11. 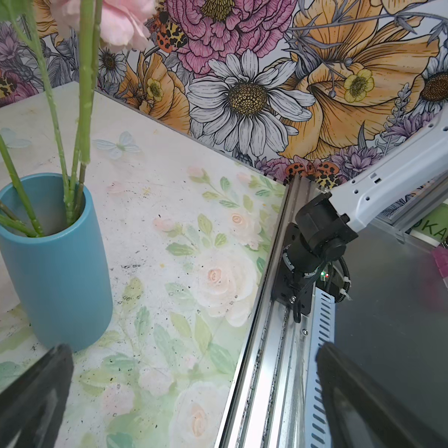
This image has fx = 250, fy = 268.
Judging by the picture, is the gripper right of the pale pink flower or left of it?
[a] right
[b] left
a
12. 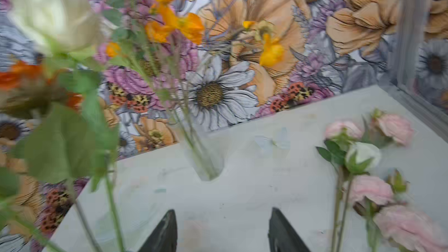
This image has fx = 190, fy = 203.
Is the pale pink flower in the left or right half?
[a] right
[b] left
a
